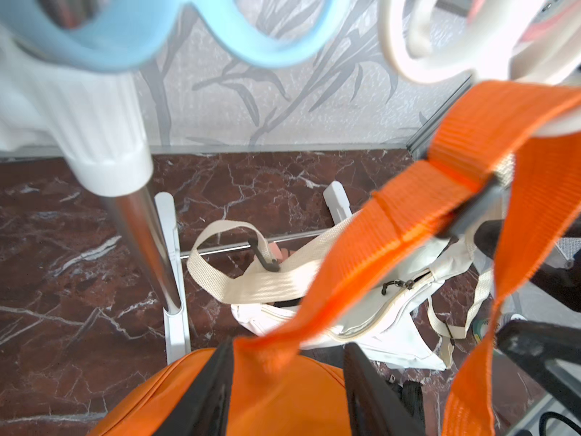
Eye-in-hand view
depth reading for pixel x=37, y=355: 33 cm
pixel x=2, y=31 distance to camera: 5 cm
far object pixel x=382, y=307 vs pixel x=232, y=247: pixel x=232, y=247
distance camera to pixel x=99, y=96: 6 cm
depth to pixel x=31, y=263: 36 cm
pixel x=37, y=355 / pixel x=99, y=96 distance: 44 cm
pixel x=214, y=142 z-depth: 59 cm
